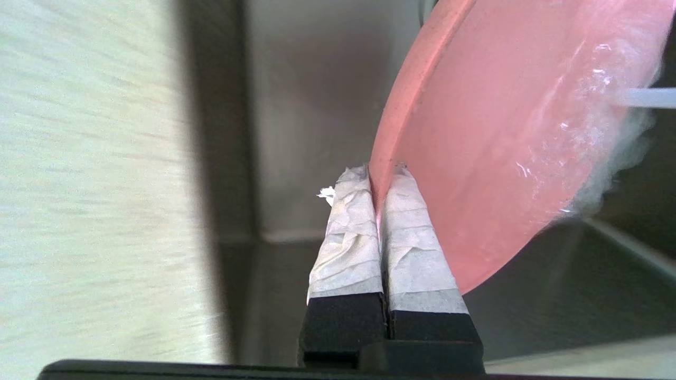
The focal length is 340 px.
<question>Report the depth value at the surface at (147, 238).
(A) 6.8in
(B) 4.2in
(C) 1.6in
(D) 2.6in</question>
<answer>(A) 6.8in</answer>
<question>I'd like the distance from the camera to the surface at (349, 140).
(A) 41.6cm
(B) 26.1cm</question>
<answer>(A) 41.6cm</answer>
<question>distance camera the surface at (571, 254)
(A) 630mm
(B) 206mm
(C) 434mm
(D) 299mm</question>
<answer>(C) 434mm</answer>
